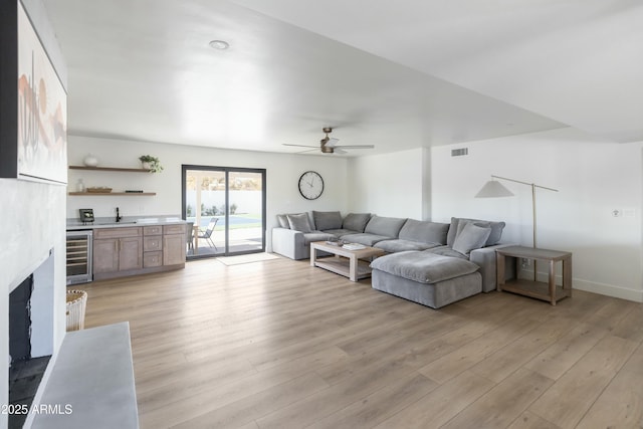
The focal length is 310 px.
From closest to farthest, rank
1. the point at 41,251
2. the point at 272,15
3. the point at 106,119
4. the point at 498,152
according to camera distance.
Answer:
the point at 272,15 < the point at 41,251 < the point at 106,119 < the point at 498,152

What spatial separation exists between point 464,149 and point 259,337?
5054mm

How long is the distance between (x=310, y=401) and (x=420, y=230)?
464 cm

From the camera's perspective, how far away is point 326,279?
504cm

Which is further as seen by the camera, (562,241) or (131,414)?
(562,241)

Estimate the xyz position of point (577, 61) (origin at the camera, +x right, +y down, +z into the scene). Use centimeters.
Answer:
(143, -85, 170)

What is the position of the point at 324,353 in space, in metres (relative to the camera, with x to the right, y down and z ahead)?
(0.02, 1.23, 2.72)

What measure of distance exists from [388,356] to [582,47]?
8.13 ft

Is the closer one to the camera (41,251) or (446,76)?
(41,251)

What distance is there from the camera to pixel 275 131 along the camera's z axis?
490 centimetres

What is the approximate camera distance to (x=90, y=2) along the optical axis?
1.66m

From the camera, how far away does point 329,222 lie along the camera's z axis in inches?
311

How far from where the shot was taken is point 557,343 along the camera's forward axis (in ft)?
9.43

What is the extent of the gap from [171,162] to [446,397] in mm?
6096

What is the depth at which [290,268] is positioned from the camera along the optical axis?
579cm

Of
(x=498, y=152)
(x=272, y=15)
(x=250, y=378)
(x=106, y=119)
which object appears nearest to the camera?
(x=272, y=15)

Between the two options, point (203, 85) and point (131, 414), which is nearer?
point (131, 414)

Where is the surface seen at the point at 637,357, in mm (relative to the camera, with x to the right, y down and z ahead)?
(2717, 1227, 2625)

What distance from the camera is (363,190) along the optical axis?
8305 millimetres

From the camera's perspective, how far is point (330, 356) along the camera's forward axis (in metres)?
2.67

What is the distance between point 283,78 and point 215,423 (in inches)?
104

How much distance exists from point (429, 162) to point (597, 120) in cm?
376

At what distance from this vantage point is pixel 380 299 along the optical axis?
161 inches
